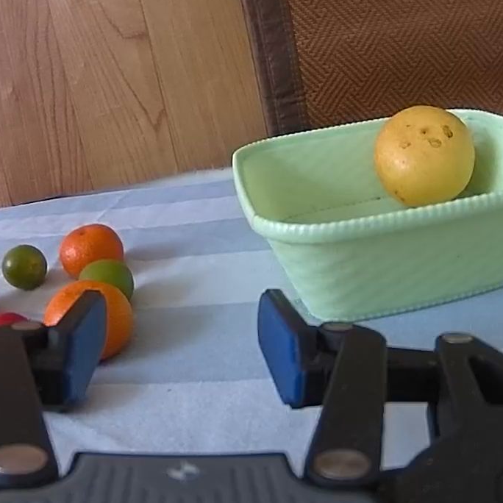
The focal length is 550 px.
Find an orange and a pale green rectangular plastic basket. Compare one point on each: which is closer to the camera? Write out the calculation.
Orange: pixel (91, 243), depth ≈ 31.9 cm
Pale green rectangular plastic basket: pixel (357, 257), depth ≈ 20.2 cm
Comparison: 20.2 < 31.9
Answer: pale green rectangular plastic basket
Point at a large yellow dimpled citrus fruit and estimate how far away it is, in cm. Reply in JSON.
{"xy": [422, 147], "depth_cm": 29.2}
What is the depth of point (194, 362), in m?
0.225
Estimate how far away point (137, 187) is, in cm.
52.7
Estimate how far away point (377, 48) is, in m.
0.444
